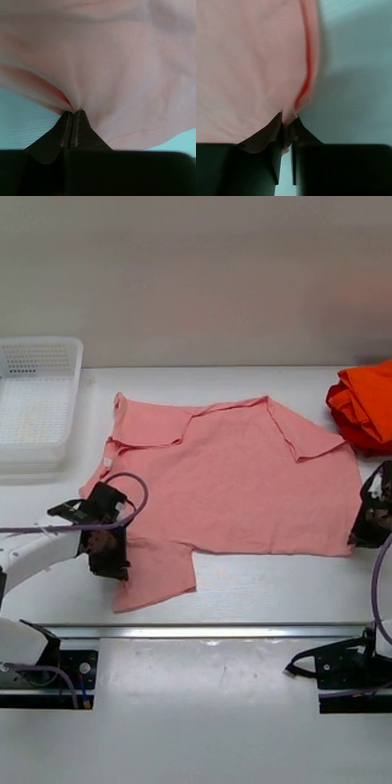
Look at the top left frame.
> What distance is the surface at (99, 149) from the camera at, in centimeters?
8.2 cm.
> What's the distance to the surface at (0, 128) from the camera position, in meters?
0.140 m.
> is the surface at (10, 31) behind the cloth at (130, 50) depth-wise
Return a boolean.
False
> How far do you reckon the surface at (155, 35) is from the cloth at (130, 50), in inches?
0.7 in.
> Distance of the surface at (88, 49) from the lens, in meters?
0.126 m.
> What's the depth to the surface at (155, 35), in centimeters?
13.1 cm.
